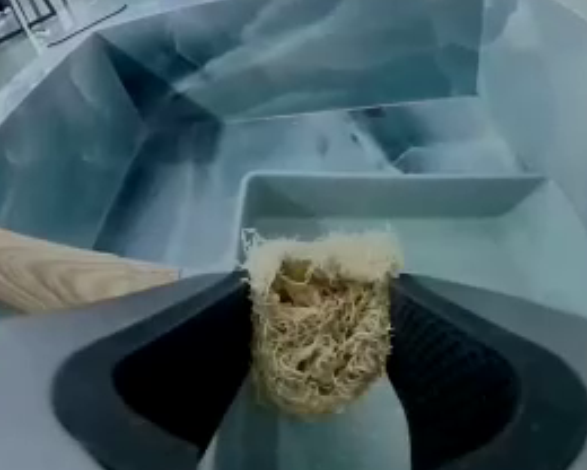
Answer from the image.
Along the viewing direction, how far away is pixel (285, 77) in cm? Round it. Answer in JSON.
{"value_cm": 28}

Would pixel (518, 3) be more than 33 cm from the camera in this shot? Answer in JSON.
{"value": false}

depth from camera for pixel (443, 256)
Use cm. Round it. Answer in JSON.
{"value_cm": 20}

